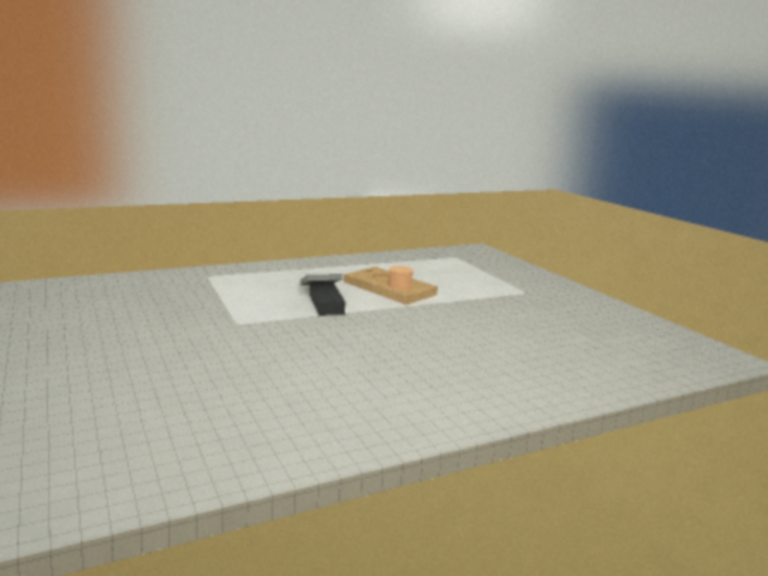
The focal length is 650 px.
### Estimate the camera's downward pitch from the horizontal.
Approximately 18 degrees

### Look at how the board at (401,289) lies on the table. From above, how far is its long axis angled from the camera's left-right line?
Approximately 43 degrees

